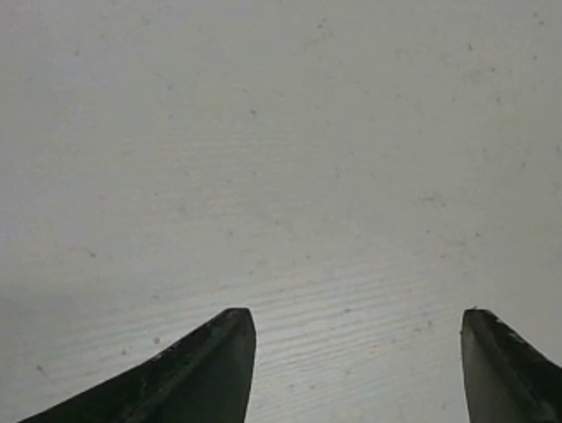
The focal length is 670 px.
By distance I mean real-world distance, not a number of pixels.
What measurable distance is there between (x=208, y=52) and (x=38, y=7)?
79 mm

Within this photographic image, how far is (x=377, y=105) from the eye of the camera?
1.225 feet

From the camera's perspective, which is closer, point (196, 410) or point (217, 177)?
point (196, 410)

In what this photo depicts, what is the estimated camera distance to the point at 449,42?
0.42 meters

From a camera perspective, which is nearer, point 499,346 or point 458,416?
point 499,346

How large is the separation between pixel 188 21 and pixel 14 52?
85 millimetres

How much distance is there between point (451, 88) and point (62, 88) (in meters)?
0.21

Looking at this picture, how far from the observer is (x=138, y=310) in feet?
0.93

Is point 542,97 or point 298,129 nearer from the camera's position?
point 298,129

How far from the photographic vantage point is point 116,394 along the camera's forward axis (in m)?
0.10

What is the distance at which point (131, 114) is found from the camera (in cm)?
32.5

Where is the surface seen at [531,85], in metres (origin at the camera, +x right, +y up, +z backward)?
(0.163, 0.083, -0.424)

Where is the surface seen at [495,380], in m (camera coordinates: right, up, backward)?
(0.036, -0.028, -0.106)

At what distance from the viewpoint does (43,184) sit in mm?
297

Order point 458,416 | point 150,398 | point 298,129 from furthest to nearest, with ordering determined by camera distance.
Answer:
1. point 298,129
2. point 458,416
3. point 150,398

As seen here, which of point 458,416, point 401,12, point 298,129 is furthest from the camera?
point 401,12

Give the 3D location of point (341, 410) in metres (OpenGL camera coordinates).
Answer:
(0.026, -0.087, -0.289)

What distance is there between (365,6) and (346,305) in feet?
0.63

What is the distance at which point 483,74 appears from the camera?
413 millimetres

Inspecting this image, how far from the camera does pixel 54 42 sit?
33.0 centimetres

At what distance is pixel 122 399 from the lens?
3.75 inches

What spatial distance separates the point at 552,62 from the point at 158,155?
0.28 metres

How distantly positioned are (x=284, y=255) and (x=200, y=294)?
4.4cm
